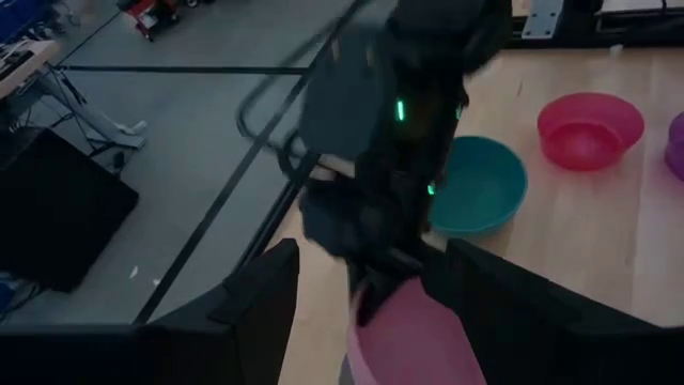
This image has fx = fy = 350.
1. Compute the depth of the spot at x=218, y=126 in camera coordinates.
Around 222 centimeters.
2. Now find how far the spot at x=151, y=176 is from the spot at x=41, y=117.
Around 83 centimeters.
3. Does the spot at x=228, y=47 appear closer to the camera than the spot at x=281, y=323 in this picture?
No.
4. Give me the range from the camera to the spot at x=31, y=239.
Around 163 centimeters.
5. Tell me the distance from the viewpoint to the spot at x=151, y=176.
Around 216 centimeters.
